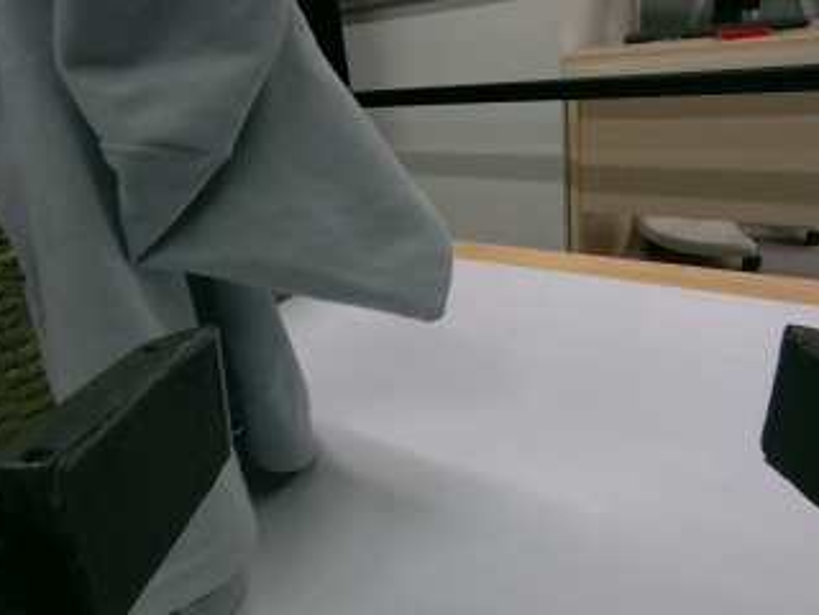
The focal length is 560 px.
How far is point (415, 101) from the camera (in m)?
1.360
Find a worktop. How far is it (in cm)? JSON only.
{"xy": [618, 424], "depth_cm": 31.9}
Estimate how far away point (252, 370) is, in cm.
26.9
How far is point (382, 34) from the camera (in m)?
1.642
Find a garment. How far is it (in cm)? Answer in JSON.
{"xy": [159, 165], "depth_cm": 17.8}
